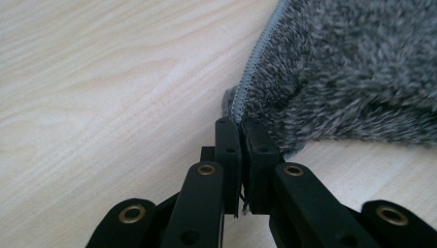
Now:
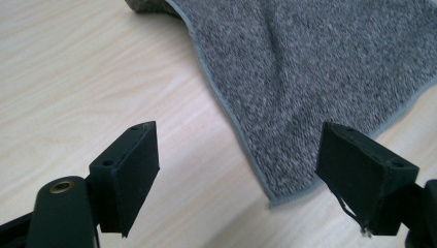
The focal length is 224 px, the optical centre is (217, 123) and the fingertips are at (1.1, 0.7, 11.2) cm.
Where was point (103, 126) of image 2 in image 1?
[71, 132]
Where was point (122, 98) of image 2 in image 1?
[100, 90]
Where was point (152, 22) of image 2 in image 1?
out of view
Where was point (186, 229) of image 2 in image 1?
out of view
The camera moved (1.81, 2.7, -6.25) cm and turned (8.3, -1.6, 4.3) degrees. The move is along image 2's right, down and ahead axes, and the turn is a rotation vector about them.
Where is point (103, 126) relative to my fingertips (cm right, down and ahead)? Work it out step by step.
In image 1: (71, 132)
Lens distortion: small
Without the rotation = (71, 132) rotated by (-8.3, 1.6, -4.3) degrees = (79, 175)
Shift in y = 175 - 126 = 49 px
Pixels from centre = 175 - 123 = 52 px
Depth = (focal length * move down - pixels from centre * move ahead) / shift = (224 * 2.7 - 52 * (-6.25)) / 49 = (604.8 - (-325)) / 49 = 929.8 / 49 = 19.0 cm
Right of the camera = (x - centre x) * depth / focal length = (103 - 217) * 19.0 / 224 = -9.7 cm
Down from the camera = (y - centre y) * depth / focal length = (126 - 123) * 19.0 / 224 = 0.3 cm
From the fingertips = (right, down, depth) - fingertips = (-9.7, 0.3, 19.0) - (1.1, 0.7, 11.2) = (-10.8, -0.4, 7.8) cm
Between the fingers? no
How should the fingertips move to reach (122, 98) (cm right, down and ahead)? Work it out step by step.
In image 1: (100, 90)
Lens distortion: small
Without the rotation = (100, 90) rotated by (-8.3, 1.6, -4.3) degrees = (108, 131)
Shift in y = 131 - 98 = 33 px
Pixels from centre = 131 - 123 = 8 px
Depth = (focal length * move down - pixels from centre * move ahead) / shift = (224 * 2.7 - 8 * (-6.25)) / 33 = (604.8 - (-50)) / 33 = 654.8 / 33 = 19.8 cm
Right of the camera = (x - centre x) * depth / focal length = (122 - 217) * 19.8 / 224 = -8.4 cm
Down from the camera = (y - centre y) * depth / focal length = (98 - 123) * 19.8 / 224 = -2.2 cm
From the fingertips = (right, down, depth) - fingertips = (-8.4, -2.2, 19.8) - (1.1, 0.7, 11.2) = (-9.5, -2.9, 8.6) cm
Between the fingers? no
